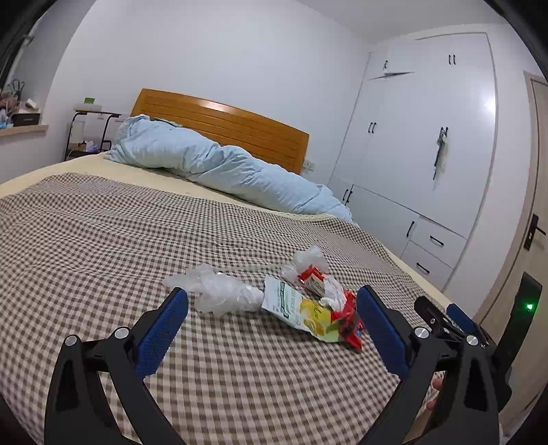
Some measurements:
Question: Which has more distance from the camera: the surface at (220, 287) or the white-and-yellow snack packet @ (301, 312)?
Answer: the white-and-yellow snack packet @ (301, 312)

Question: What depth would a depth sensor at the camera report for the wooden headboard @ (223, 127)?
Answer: 174.2 cm

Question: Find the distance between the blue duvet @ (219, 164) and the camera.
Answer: 93.2 cm

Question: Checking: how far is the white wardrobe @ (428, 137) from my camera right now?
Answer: 114.4 cm

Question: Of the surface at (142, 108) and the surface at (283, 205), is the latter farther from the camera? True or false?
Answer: false

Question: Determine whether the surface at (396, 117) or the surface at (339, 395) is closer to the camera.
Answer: the surface at (339, 395)

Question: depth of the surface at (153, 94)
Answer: 142.0 cm

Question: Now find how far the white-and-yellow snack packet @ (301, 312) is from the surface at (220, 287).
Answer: 14.9 cm

